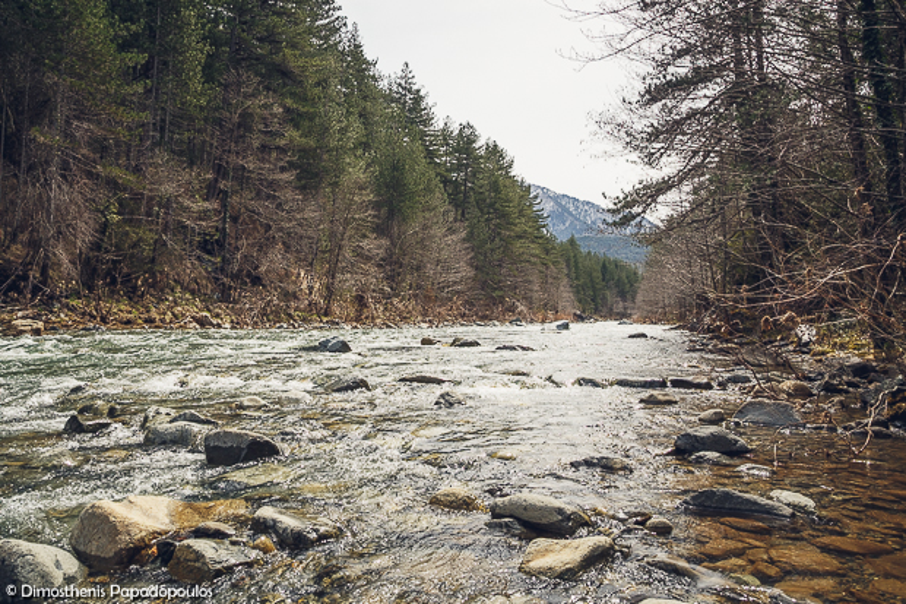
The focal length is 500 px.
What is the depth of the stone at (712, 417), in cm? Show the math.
Edge pixels: (697, 418), (724, 418)
Physical span ≈ 32.0 cm
Apparent span = 724 - 697 = 27 px
Depth = focal length × physical span / apparent span = 500 × 32.0 / 27 = 592.6 cm
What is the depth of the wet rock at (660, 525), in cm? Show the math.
Edge pixels: (644, 524), (673, 528)
Physical span ≈ 18.0 cm
Apparent span = √((673 - 644)² + (528 - 524)²) = 29 px
Depth = focal length × physical span / apparent span = 500 × 18.0 / 29 = 310.3 cm
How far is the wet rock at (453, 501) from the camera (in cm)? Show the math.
Edge pixels: (429, 500), (484, 506)
Physical span ≈ 39.5 cm
Apparent span = √((484 - 429)² + (506 - 500)²) = 55 px
Depth = focal length × physical span / apparent span = 500 × 39.5 / 55 = 359.1 cm
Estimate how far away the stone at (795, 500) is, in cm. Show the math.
Edge pixels: (771, 491), (815, 511)
Physical span ≈ 33.4 cm
Apparent span = √((815 - 771)² + (511 - 491)²) = 48 px
Depth = focal length × physical span / apparent span = 500 × 33.4 / 48 = 347.9 cm
